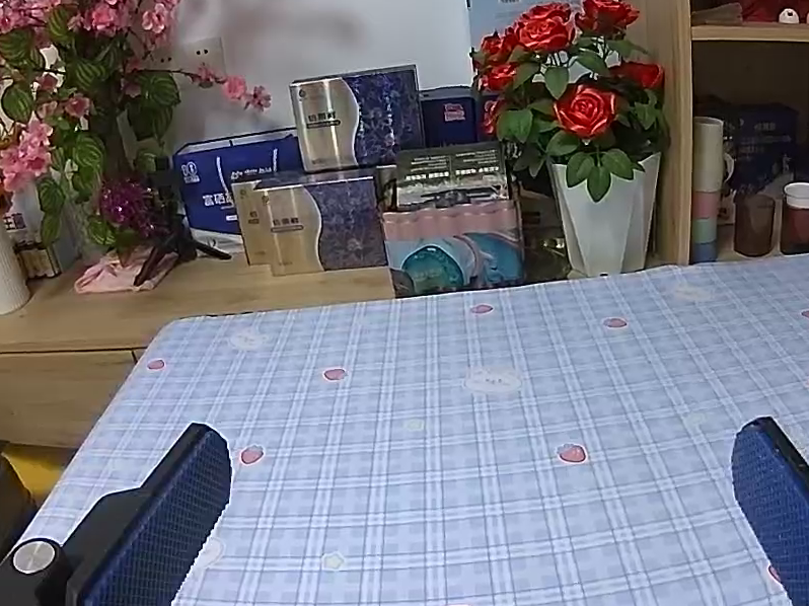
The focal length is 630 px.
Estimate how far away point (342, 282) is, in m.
1.04
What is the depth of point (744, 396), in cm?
61.4
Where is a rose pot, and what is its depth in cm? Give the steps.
Location: (607, 237)
Edges: (563, 221), (652, 212)
Apparent size = sqrt((652 - 563)^2 + (221 - 212)^2) = 89 px
Real size: about 13.8 cm
Depth = focal length * real size / apparent size = 630 * 13.8 / 89 = 97.7 cm
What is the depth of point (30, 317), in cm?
100.8
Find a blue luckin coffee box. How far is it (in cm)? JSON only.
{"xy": [213, 164], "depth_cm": 112.0}
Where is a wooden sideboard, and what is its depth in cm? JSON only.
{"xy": [32, 375], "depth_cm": 94.0}
